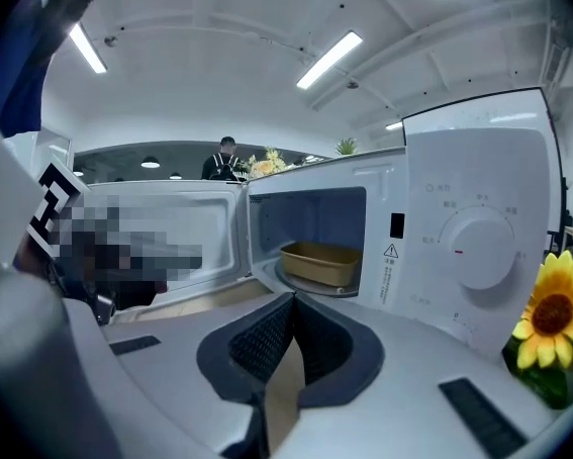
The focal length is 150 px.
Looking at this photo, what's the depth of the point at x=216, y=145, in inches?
104.3 in

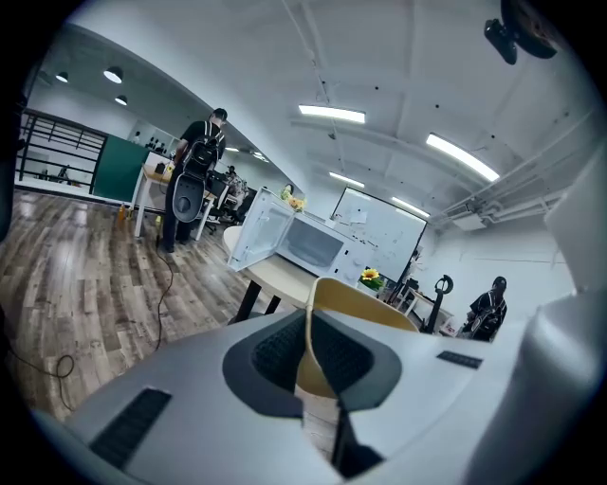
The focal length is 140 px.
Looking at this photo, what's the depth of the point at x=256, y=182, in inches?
185.7 in

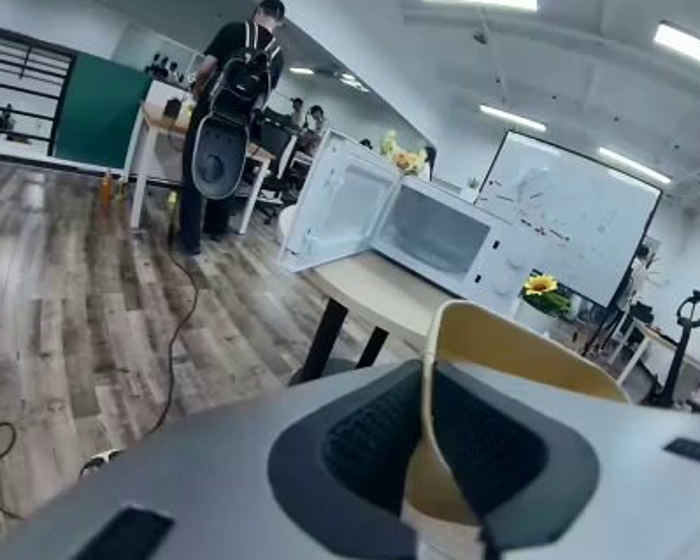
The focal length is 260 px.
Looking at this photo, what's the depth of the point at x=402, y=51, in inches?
130.1 in

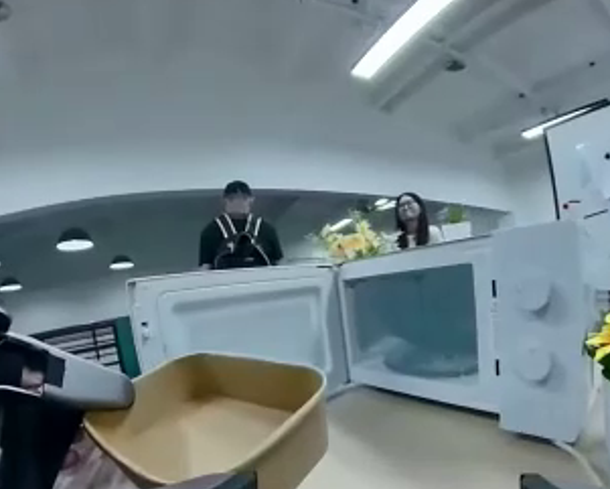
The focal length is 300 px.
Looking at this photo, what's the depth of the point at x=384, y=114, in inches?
168.2 in

